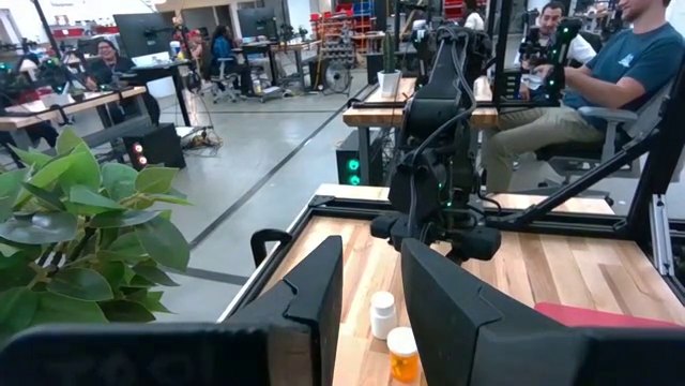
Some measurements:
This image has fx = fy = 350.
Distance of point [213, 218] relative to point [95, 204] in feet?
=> 9.0 ft.
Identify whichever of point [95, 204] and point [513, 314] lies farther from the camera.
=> Point [95, 204].
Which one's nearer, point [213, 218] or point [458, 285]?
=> Point [458, 285].
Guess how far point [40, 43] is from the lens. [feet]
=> 11.3 ft.
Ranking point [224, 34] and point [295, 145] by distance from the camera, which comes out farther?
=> Point [224, 34].
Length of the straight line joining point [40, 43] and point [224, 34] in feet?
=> 8.8 ft.
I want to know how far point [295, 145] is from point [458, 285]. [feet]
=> 13.8 ft.
